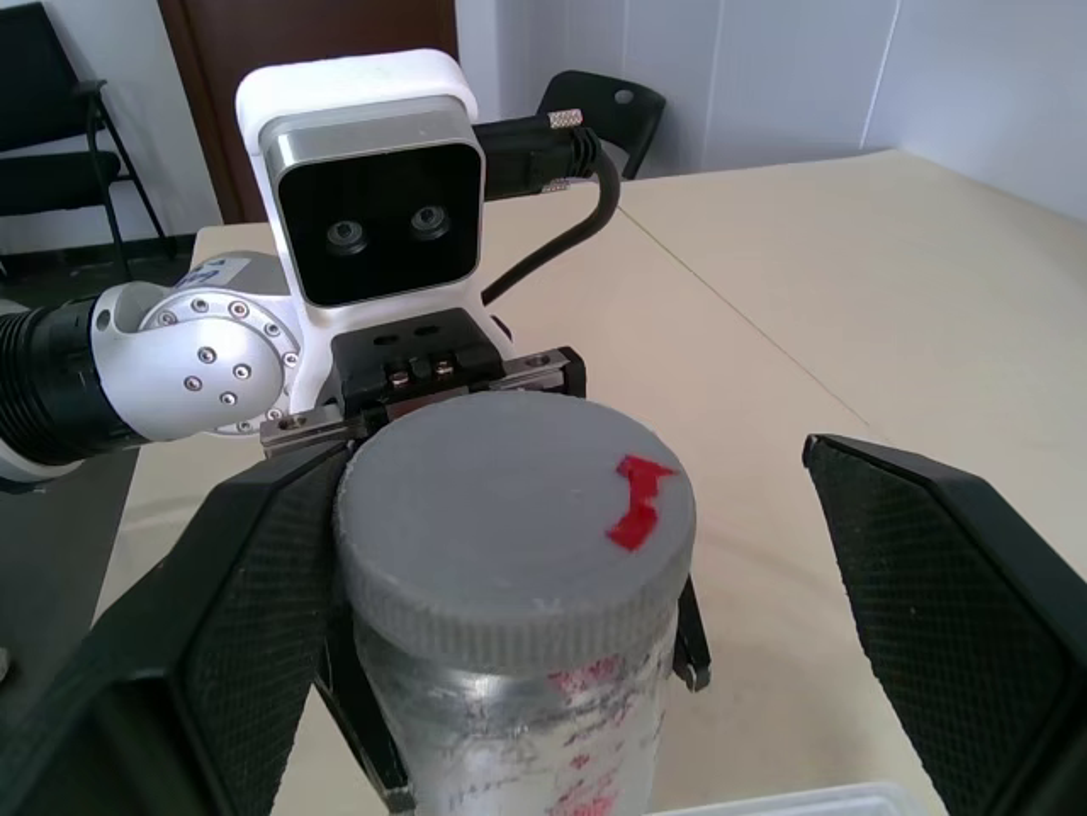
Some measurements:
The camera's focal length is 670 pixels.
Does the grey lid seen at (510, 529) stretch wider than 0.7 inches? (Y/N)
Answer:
Y
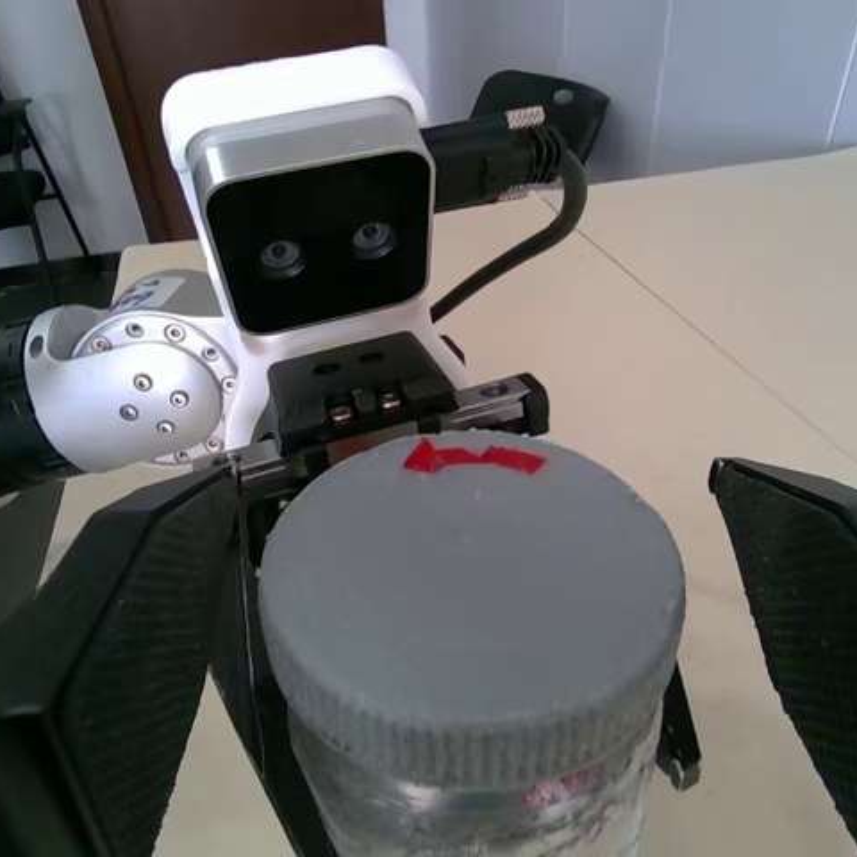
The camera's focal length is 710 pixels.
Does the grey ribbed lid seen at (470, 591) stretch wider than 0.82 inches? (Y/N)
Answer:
Y
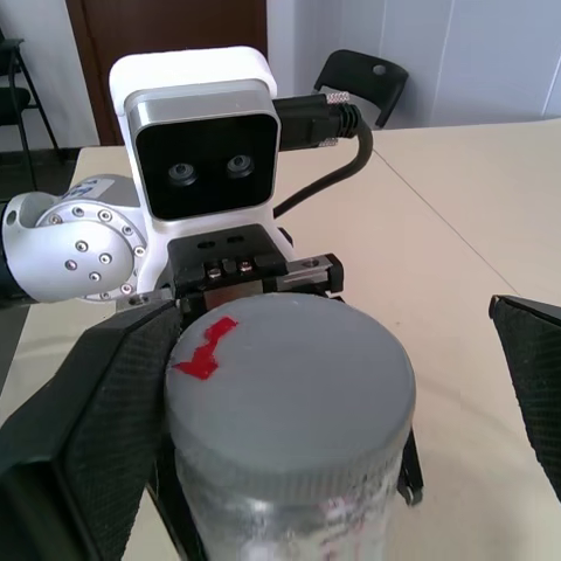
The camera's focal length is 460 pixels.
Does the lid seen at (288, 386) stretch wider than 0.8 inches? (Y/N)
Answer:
Y
